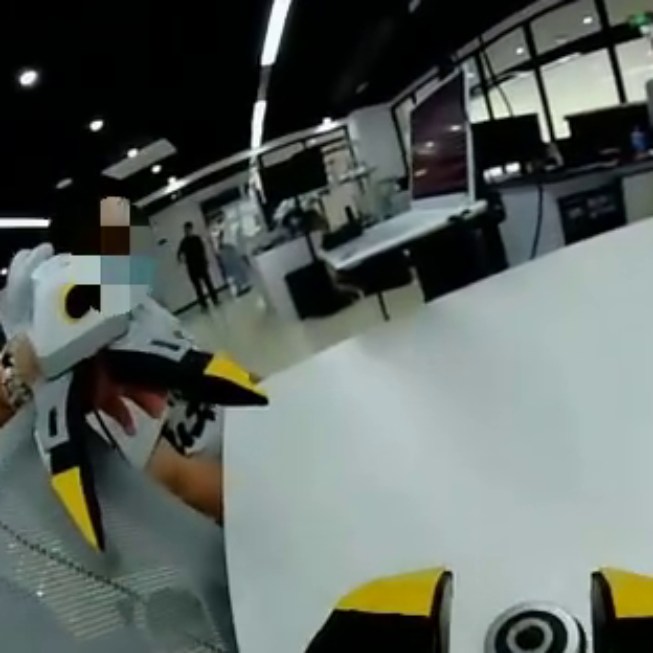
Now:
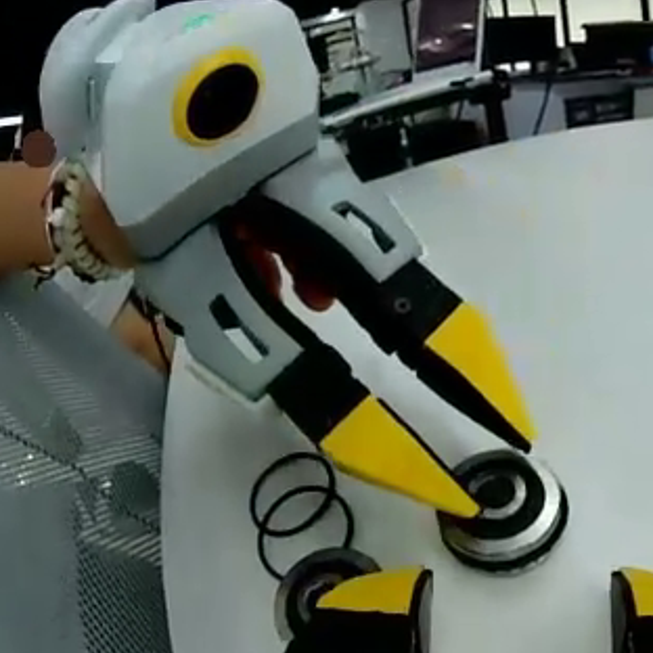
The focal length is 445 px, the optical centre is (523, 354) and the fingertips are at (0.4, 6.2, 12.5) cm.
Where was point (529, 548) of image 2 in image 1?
out of view
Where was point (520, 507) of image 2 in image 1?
[549, 647]
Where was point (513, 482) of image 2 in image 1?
[542, 629]
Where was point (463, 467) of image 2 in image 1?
[503, 619]
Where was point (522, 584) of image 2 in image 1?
out of view
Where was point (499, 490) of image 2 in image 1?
[532, 637]
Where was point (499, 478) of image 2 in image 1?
[531, 626]
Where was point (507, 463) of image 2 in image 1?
[537, 614]
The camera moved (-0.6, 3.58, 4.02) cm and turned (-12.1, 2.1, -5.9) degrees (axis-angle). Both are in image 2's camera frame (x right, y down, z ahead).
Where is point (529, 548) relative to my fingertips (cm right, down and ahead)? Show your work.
In image 1: out of view, so can't triangulate
Depth by eye ≈ 12.5 cm
Right of the camera ≈ 0.2 cm
Down from the camera ≈ 5.8 cm
From the fingertips = (right, down, depth) - fingertips = (0.2, 5.8, 12.5) - (0.4, 6.2, 12.5) = (-0.2, -0.4, 0.0) cm
Is that point where the fingertips would close? yes
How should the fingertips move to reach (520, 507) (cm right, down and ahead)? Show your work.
In image 1: (549, 647)
Lens distortion: too large to triangulate
Depth by eye ≈ 13.2 cm
Right of the camera ≈ -0.1 cm
Down from the camera ≈ 4.8 cm
From the fingertips = (right, down, depth) - fingertips = (-0.1, 4.8, 13.2) - (0.4, 6.2, 12.5) = (-0.5, -1.4, 0.7) cm
Is that point where the fingertips would close? maybe
